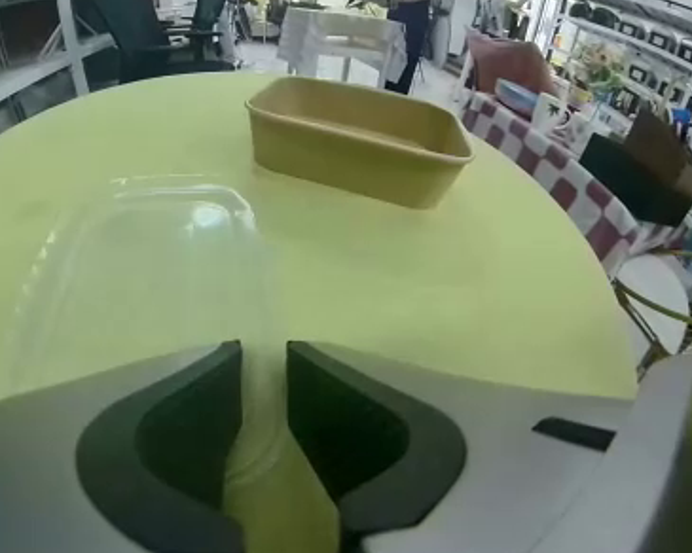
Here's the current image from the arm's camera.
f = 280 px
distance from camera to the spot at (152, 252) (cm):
13.5
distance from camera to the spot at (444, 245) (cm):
19.7
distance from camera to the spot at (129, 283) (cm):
12.1
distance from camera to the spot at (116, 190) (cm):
15.1
